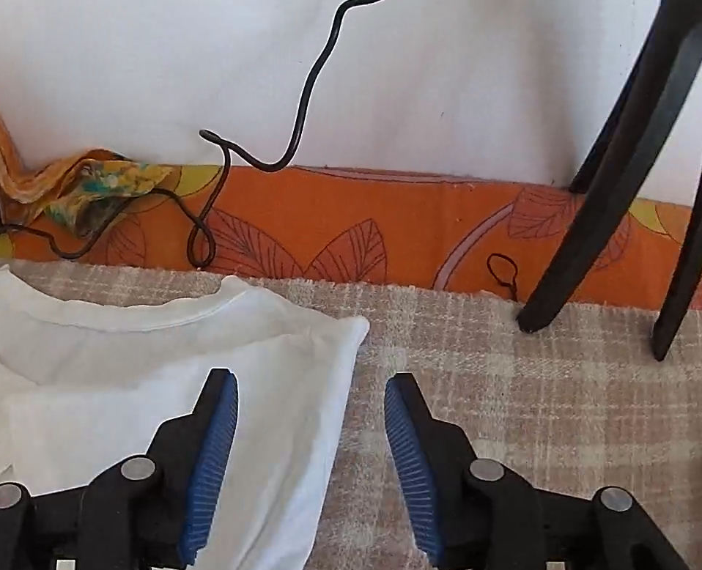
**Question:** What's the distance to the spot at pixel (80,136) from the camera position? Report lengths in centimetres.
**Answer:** 25.5 cm.

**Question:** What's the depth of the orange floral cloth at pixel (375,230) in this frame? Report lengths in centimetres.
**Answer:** 23.3 cm.

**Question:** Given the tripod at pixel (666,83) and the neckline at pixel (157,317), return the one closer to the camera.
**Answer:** The tripod.

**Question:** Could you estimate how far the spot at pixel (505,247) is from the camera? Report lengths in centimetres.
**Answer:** 22.2 cm.

